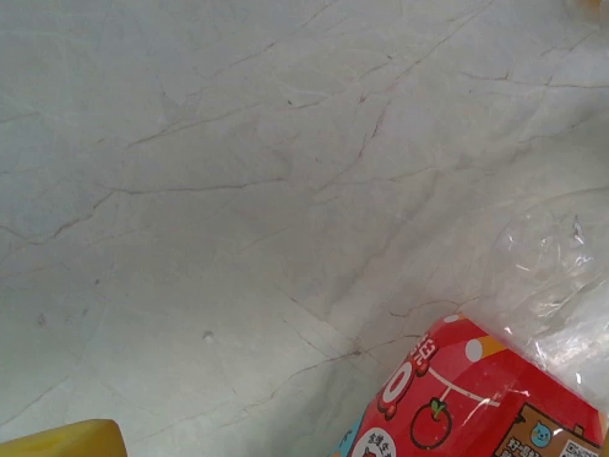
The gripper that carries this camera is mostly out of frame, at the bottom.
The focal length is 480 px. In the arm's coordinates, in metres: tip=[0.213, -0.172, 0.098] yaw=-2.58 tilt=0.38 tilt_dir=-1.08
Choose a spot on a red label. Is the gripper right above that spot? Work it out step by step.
Red label: pixel (471, 439)
Spot straight below the gripper: (355, 344)
Gap right in the image ≈ 0.027 m
Gap up in the image ≈ -0.008 m
Image right, in the arm's axes = (cos(yaw), sin(yaw)) = (cos(-2.58), sin(-2.58)) = (-0.846, -0.533)
Image up, in the arm's axes = (-sin(yaw), cos(yaw)) = (0.533, -0.846)
Move = gap right · image right + gap up · image up = 0.027 · (-0.846, -0.533) + (-0.008) · (0.533, -0.846) = (-0.027, -0.008) m
New position = tip + move = (0.213, -0.172) + (-0.027, -0.008) = (0.186, -0.180) m
Length of the move = √((-0.027)² + (-0.008)²) = 0.028 m
Lined up (within 0.02 m)? 0.028 ≥ 0.02, so no
